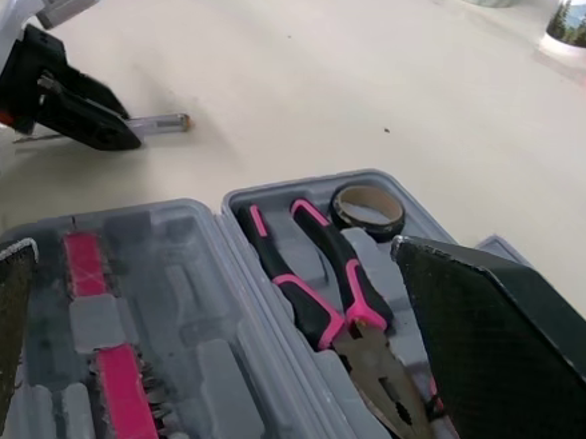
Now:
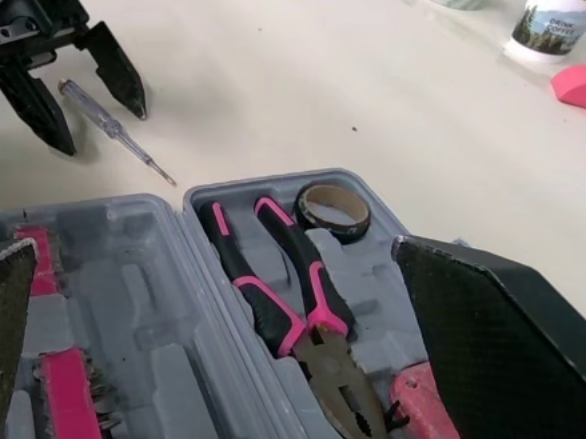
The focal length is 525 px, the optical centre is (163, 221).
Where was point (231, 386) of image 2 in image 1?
[275, 377]
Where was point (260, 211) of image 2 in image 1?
[296, 213]
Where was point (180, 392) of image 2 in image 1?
[226, 384]
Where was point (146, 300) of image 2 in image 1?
[190, 299]
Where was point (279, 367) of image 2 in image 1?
[320, 360]
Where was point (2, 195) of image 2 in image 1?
[49, 204]
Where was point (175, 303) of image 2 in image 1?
[218, 301]
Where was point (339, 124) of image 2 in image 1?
[371, 126]
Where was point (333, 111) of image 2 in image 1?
[364, 114]
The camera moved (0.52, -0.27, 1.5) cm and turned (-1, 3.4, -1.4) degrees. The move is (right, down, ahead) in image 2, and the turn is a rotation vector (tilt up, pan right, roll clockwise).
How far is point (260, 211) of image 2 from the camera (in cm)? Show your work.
Match in image 1: (296, 213)
Lens distortion: small
Without the rotation = (296, 213) rotated by (1, -3.4, 1.4) degrees = (264, 207)
Parallax in x = 264 - 260 = 4 px, too small to triangulate
Depth ≈ 29.9 cm
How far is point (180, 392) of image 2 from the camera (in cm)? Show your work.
Match in image 1: (226, 384)
Lens distortion: small
Without the rotation = (226, 384) rotated by (1, -3.4, 1.4) degrees = (191, 374)
Parallax in y = 374 - 392 = -18 px
Pixels from centre = 374 - 221 = 153 px
Depth = (focal length · move down - pixels from centre · move ahead) / parallax = (525 · (-0.27) - 153 · 1.5) / (-18) = (-141.75 - 229.5) / (-18) = -371.25 / (-18) = 20.6 cm
